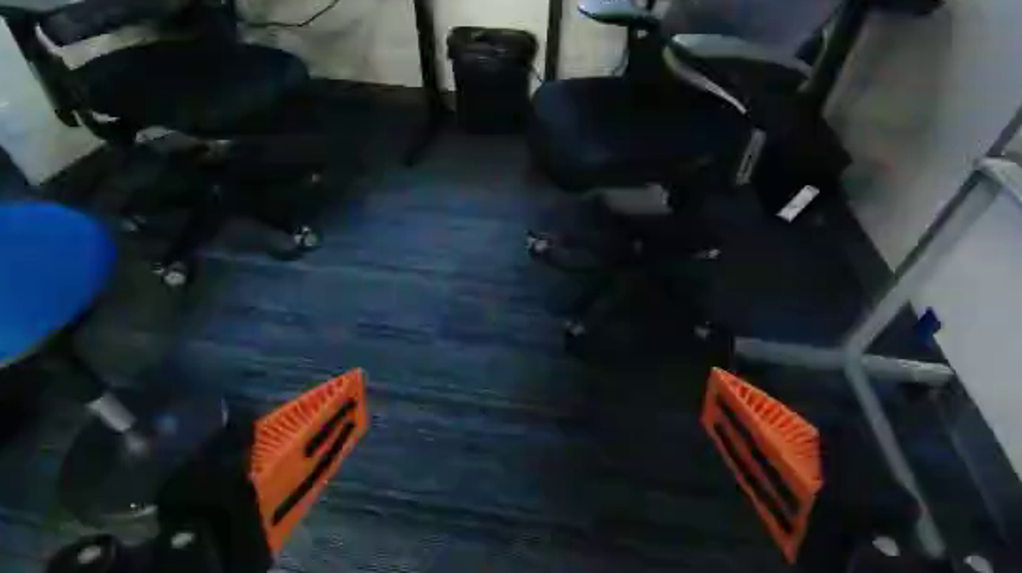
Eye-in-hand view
### Q: distance between the metal stand at (916, 261) and the bin at (493, 78), in feet? Answer in JSON.
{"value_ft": 5.3}

### Any idea how wide the bin at (493, 78) is, in feet? Answer in JSON.
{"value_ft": 1.1}

### I'd like the distance from the camera to the bin at (493, 78). Give it in feet. Answer in JSON.
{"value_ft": 6.3}

### How far into the scene is the metal stand at (916, 261), counting from the camera, in feet? Answer in JSON.
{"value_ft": 3.0}

